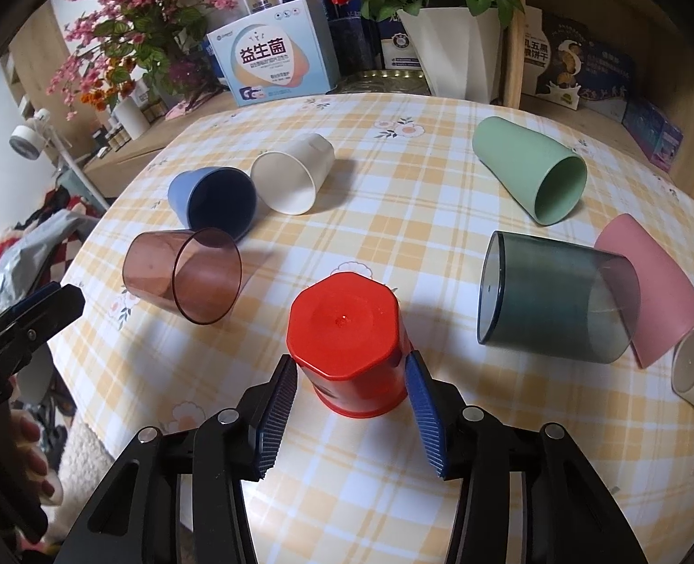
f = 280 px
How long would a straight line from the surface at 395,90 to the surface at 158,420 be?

61.5 cm

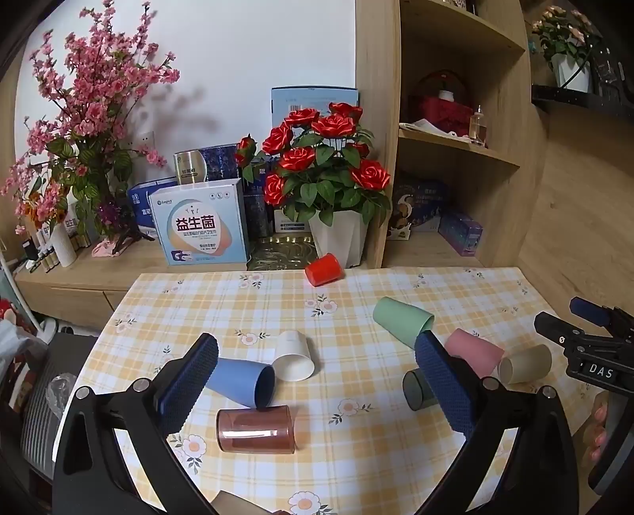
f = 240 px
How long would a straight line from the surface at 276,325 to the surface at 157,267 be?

49.5 cm

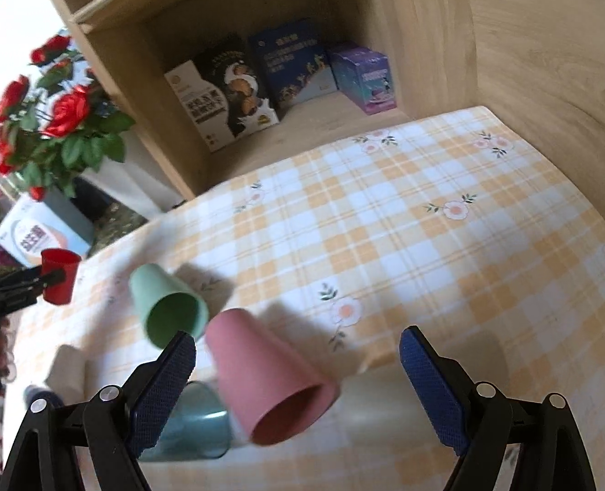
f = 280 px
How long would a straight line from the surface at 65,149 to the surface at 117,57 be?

15.5 cm

